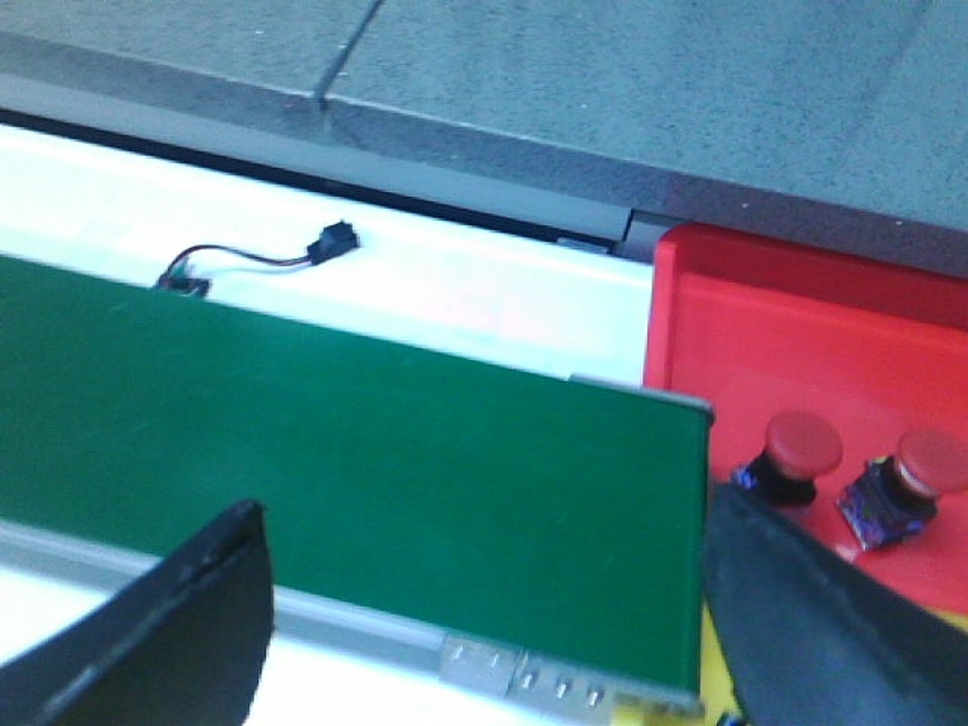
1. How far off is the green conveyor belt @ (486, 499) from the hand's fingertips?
9.7 in
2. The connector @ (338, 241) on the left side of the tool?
yep
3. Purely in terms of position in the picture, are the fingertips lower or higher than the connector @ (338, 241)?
lower
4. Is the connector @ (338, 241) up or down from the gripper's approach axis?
down
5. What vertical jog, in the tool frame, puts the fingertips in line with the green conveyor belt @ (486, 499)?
down 4.9 in
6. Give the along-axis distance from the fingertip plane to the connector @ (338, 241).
17.0 in
